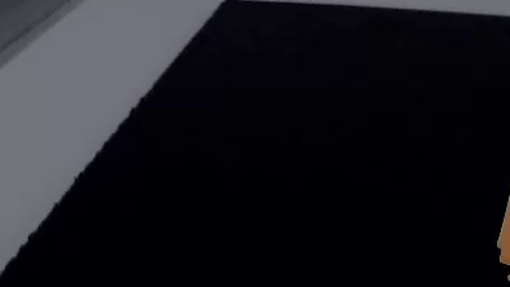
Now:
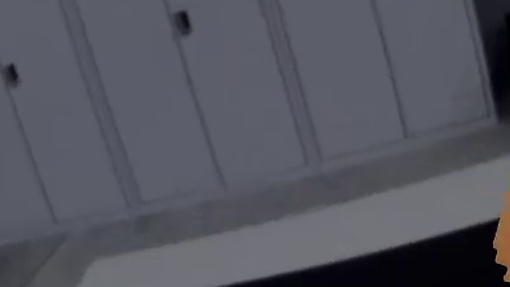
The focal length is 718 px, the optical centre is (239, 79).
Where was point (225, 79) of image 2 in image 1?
out of view
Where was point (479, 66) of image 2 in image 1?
out of view
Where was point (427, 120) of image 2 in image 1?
out of view
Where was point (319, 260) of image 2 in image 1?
[367, 1]
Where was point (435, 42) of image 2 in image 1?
out of view
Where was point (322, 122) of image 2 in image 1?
out of view
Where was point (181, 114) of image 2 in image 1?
out of view
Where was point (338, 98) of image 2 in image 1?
out of view
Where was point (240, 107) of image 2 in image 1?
out of view
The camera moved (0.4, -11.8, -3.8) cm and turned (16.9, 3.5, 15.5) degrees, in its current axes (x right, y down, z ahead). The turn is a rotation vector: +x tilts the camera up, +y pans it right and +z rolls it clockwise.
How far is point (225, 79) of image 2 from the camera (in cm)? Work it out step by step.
Match in image 1: out of view, so can't triangulate
Estimated depth ~ 356.3 cm
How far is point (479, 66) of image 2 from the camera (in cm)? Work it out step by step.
Match in image 1: out of view, so can't triangulate
Estimated depth ~ 343.0 cm
